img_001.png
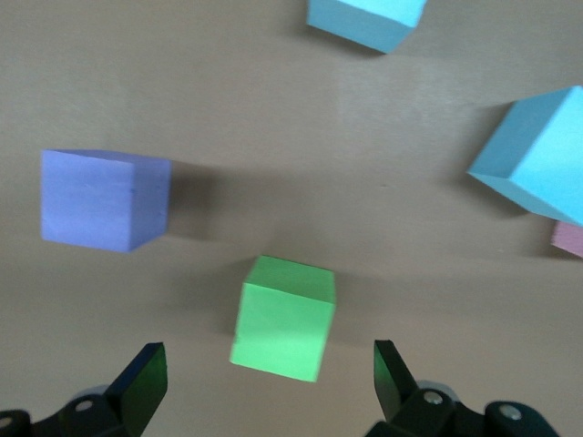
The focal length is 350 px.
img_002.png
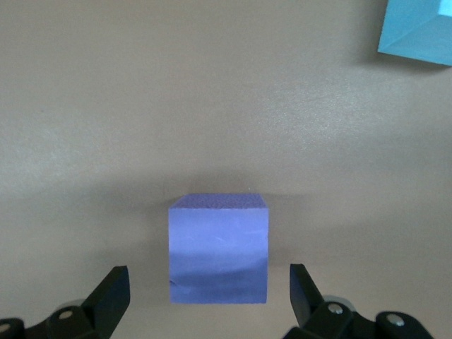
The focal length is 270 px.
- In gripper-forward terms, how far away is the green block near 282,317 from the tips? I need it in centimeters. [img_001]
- About 5.3 cm.
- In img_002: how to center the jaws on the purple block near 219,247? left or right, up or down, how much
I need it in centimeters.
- 0.6 cm to the right / 1.6 cm up.
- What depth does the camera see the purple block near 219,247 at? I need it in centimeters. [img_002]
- About 15.8 cm.
